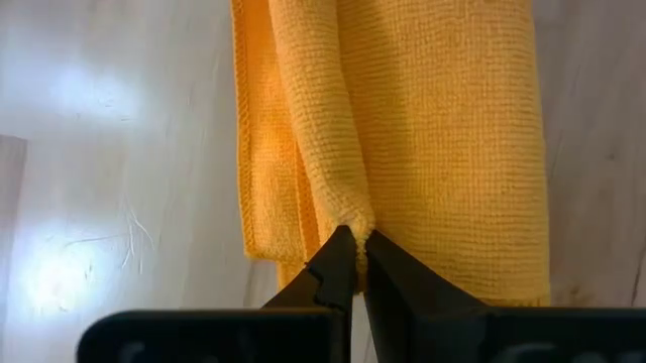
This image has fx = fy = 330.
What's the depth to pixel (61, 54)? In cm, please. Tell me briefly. The estimated depth of pixel (61, 54) from the camera is 16.5 cm.
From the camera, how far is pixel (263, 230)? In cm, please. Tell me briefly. Relative to the camera, pixel (263, 230) sits at a depth of 12.4 cm.
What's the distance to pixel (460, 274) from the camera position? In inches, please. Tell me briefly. Pixel (460, 274) has a depth from the camera of 3.7 in.
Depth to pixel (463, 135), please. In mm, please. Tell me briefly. The camera sees pixel (463, 135) at a depth of 96 mm.
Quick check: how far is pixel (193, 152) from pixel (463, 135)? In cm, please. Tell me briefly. The real-world distance between pixel (193, 152) and pixel (463, 135) is approximately 11.4 cm.
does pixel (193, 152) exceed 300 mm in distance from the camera No
